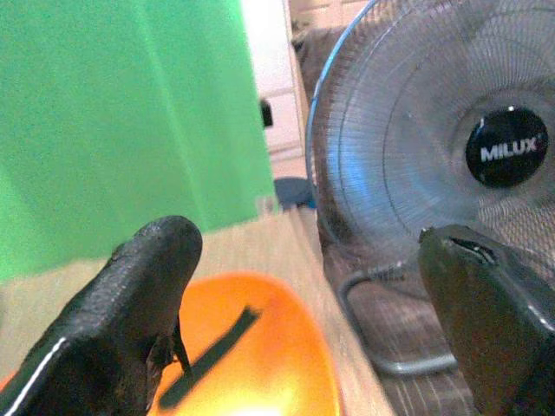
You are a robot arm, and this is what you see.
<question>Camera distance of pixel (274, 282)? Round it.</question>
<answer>Roughly 30 centimeters.</answer>
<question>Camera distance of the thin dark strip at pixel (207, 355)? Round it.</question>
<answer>Roughly 28 centimeters.</answer>
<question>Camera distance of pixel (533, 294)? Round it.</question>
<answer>Roughly 6 centimeters.</answer>
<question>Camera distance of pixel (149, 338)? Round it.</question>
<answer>Roughly 7 centimeters.</answer>
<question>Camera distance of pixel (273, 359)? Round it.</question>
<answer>Roughly 26 centimeters.</answer>
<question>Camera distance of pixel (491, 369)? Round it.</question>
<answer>Roughly 7 centimeters.</answer>
